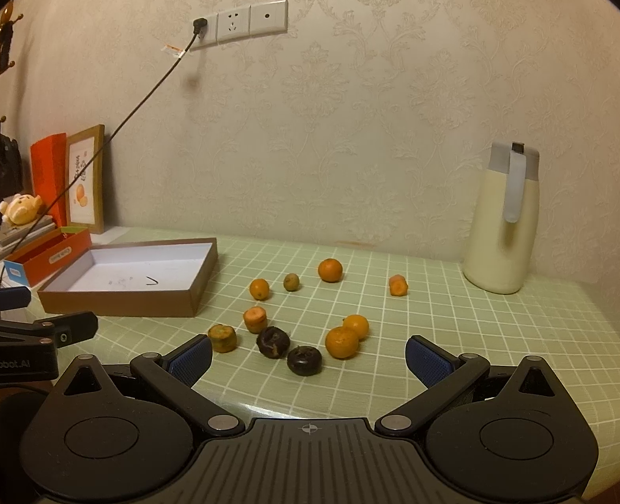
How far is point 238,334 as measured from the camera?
1.245ft

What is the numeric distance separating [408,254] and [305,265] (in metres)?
0.24

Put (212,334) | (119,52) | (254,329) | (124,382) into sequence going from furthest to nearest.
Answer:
1. (119,52)
2. (254,329)
3. (212,334)
4. (124,382)

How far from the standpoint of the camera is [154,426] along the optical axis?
0.161ft

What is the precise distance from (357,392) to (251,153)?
1.813ft

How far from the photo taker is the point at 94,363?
6.9 centimetres

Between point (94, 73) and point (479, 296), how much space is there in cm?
125.5

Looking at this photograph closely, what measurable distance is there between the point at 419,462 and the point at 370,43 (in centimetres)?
65.6

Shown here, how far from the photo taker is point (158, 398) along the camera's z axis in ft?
0.22

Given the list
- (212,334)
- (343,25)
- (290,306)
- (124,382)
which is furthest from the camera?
(343,25)

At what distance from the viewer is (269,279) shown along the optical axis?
520mm

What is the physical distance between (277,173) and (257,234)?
16.2 centimetres

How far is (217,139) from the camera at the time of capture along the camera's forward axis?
0.66 meters

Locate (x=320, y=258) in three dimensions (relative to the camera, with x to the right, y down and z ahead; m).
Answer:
(0.021, 0.013, 0.603)

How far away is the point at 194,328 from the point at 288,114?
1.546 feet

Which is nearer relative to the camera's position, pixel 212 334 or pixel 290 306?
pixel 212 334

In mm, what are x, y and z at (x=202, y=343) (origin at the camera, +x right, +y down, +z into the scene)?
(-47, 39, 118)

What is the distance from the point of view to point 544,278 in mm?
525

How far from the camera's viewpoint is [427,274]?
0.54 metres

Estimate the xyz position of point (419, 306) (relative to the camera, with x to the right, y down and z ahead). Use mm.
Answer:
(173, 86, 442)

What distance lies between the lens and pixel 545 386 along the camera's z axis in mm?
59

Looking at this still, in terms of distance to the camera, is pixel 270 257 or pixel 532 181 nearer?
pixel 532 181

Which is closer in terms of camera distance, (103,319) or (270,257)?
(103,319)
